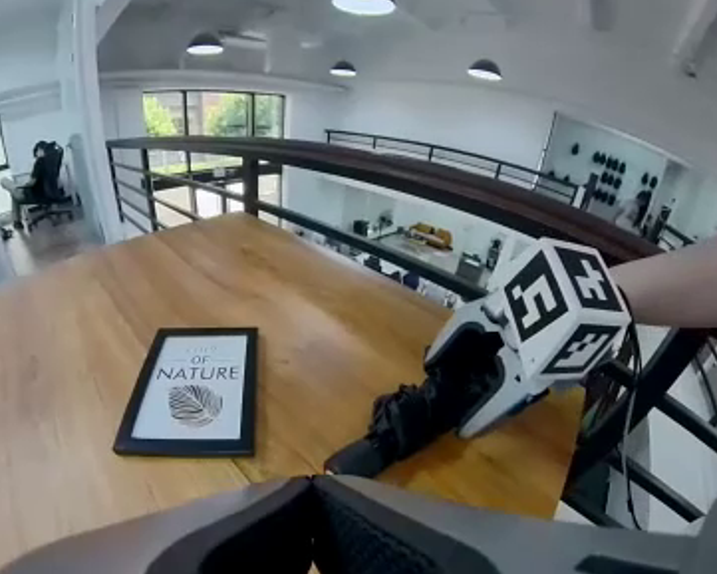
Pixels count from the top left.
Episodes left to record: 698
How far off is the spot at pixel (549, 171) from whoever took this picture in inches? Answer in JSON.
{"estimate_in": 232.7}
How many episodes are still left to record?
There are 698 episodes left to record.
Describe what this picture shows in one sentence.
A wooden table beside a dark railing overlooks a lower floor, with a framed print on it and a hand-held gripper bearing black-and-white markers around a dark, bundled object.
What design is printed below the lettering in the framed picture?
A dark leaf with striped lines is printed below the lettering.
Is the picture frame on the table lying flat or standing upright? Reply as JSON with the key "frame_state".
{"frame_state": "lying flat"}
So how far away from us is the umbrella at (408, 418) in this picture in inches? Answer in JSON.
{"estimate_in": 11.4}
